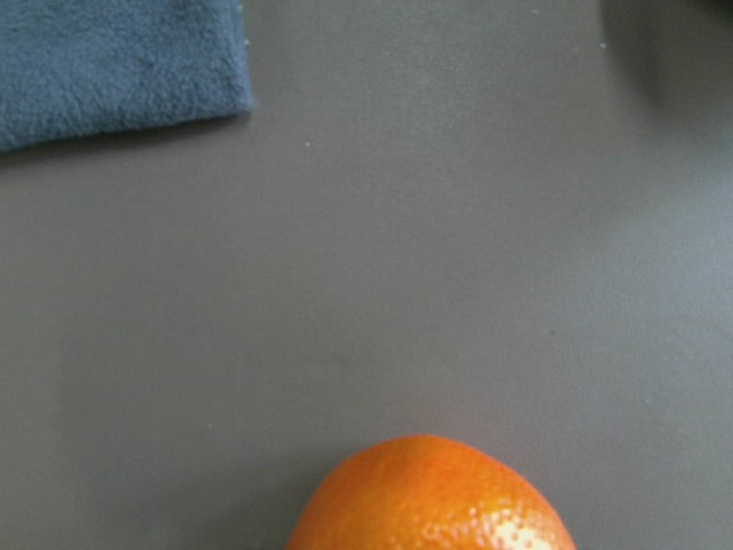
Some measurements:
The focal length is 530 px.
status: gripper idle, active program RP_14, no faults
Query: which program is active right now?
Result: program RP_14
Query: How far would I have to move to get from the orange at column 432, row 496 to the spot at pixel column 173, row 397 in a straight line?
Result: 3.4 in
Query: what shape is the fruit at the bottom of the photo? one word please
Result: round
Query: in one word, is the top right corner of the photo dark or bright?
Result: dark
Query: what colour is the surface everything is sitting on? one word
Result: grey
